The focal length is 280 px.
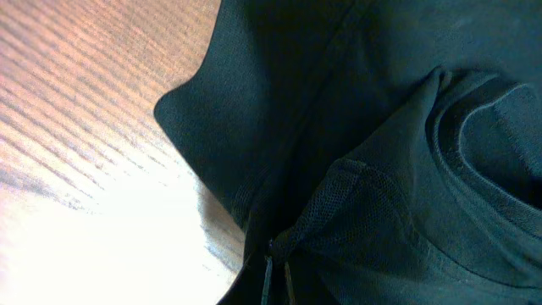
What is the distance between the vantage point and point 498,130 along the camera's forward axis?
0.583 feet

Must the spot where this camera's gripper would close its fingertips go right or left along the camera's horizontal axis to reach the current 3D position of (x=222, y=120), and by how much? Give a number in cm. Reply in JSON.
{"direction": "left", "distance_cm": 2.7}

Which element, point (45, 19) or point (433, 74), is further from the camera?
point (433, 74)

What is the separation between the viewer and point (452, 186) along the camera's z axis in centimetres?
17.3

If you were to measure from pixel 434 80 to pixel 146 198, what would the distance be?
0.183m

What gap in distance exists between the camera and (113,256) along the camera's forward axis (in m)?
0.142

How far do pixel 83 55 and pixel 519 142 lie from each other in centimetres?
26.7

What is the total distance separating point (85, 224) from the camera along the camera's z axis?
0.459 feet

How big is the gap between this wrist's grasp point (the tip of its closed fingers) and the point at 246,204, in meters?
0.058

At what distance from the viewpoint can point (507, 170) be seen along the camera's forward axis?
17.9 cm

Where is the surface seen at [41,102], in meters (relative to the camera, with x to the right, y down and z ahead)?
(-0.116, -0.025, 0.136)

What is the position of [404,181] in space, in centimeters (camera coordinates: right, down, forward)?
(7.8, 1.7, 16.4)

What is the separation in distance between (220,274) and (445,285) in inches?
5.52

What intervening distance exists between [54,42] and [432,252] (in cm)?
24.0

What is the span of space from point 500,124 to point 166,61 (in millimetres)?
211

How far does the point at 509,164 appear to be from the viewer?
179 millimetres

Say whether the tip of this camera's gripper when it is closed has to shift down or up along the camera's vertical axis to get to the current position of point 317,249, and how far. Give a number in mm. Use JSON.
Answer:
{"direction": "down", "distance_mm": 21}

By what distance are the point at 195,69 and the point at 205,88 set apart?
0.039 feet

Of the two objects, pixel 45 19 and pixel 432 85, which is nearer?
pixel 45 19

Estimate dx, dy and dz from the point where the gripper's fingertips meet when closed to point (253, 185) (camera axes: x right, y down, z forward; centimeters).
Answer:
(-1.0, -1.5, 5.8)

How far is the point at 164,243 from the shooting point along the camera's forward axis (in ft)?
0.483

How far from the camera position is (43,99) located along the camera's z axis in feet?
0.447

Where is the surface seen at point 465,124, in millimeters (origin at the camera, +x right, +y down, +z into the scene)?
(121, -18, 172)

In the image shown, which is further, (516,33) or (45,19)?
(516,33)

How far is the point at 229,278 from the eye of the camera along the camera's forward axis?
0.154m
